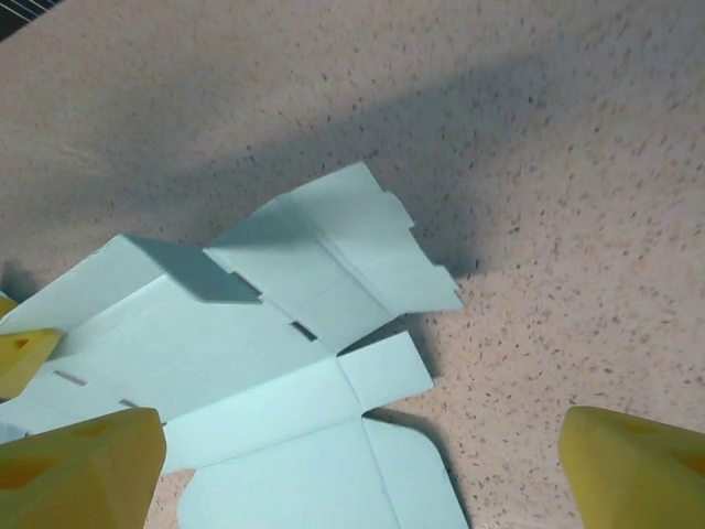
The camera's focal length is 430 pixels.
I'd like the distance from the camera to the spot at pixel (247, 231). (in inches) 7.0 inches
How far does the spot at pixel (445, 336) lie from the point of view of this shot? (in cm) 24.4 centimetres
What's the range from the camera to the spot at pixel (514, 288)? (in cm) 22.9 centimetres
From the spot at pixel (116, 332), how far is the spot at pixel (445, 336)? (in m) 0.175 metres
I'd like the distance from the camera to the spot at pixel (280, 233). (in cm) 17.9 centimetres
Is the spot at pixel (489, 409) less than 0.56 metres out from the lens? yes
